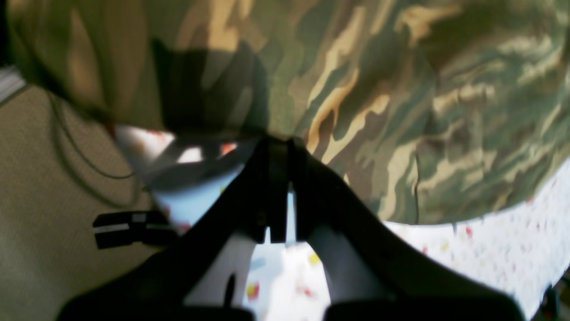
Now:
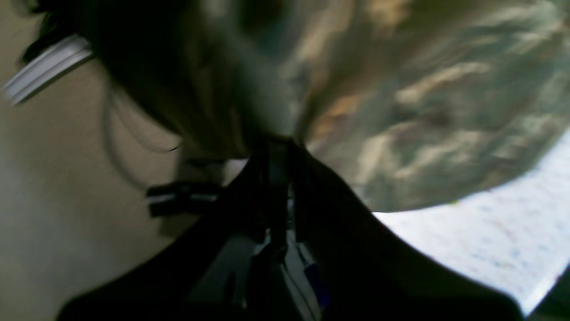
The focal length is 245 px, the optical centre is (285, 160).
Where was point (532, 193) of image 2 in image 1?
[467, 257]
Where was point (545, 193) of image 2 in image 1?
[482, 255]
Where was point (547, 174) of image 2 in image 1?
[482, 238]
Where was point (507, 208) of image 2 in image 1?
hidden
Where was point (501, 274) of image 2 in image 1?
out of view
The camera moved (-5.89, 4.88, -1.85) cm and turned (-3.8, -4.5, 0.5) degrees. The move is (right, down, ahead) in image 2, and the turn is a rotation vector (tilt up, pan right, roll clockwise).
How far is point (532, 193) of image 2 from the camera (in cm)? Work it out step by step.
Same point in image 1: (467, 257)
Lens distortion: small
With the camera's turn undone = (467, 257) rotated by (3.8, 4.5, -0.5) degrees = (495, 242)
Disparity in y = 242 - 193 = 49 px
Pixels from centre = 242 - 160 = 82 px
Depth = (focal length * move down - pixels from centre * move ahead) / disparity = (245 * 4.88 - 82 * (-1.85)) / 49 = (1195.6 - (-151.7)) / 49 = 1347.3 / 49 = 27.5 cm
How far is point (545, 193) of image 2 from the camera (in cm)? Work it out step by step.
Same point in image 1: (482, 255)
Lens distortion: small
With the camera's turn undone = (482, 255) rotated by (3.8, 4.5, -0.5) degrees = (511, 241)
Disparity in y = 241 - 193 = 48 px
Pixels from centre = 241 - 160 = 81 px
Depth = (focal length * move down - pixels from centre * move ahead) / disparity = (245 * 4.88 - 81 * (-1.85)) / 48 = (1195.6 - (-149.85)) / 48 = 1345.45 / 48 = 28.0 cm
